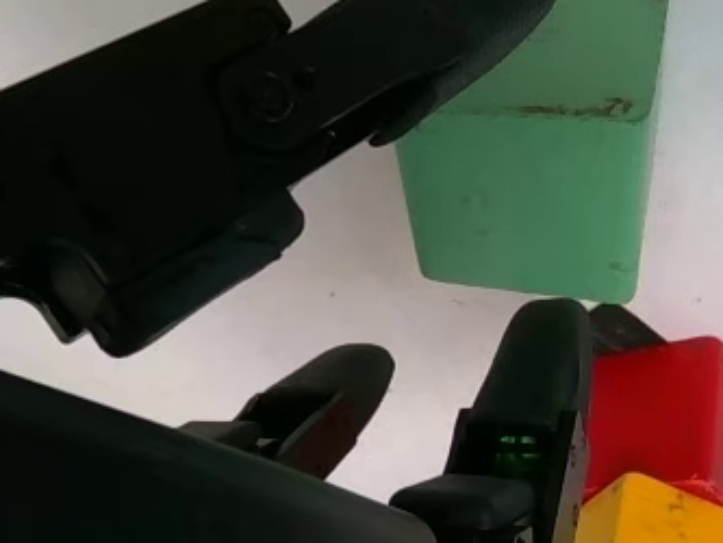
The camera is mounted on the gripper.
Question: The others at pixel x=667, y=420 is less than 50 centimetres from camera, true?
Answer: Yes.

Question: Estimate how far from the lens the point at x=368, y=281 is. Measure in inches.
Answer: Approximately 11 inches.

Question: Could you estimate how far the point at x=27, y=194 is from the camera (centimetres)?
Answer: 8 centimetres from the camera.

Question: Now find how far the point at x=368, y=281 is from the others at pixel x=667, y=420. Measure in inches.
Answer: roughly 4 inches

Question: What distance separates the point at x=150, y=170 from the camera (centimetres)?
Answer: 8 centimetres.

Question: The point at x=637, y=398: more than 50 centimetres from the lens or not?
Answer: No.

